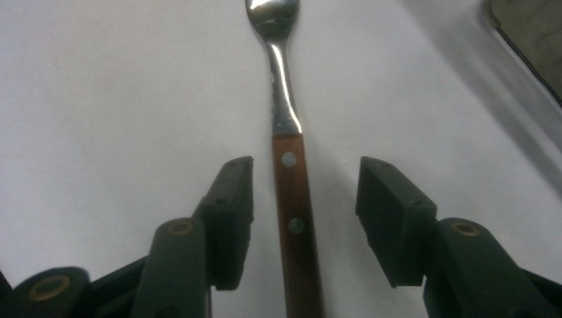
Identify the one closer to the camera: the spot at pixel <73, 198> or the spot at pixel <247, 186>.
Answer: spot at pixel <247, 186>
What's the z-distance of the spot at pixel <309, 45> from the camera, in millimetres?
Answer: 129
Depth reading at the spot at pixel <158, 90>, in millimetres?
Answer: 133
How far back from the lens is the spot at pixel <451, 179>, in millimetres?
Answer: 122
